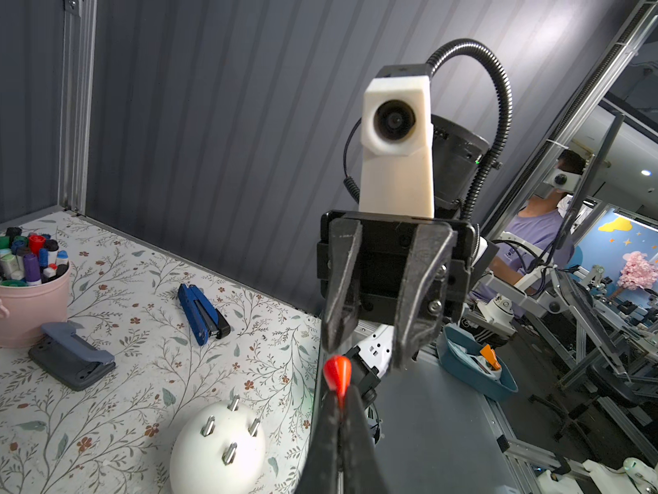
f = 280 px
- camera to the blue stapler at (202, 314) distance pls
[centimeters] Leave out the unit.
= 60.1
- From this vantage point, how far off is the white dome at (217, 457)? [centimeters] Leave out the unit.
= 33.3
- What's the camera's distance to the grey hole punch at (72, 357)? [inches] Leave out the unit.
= 17.2
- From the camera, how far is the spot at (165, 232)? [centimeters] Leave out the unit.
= 78.2
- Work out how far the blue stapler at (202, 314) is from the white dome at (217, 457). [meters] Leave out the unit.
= 0.317
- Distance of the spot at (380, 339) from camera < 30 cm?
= nope
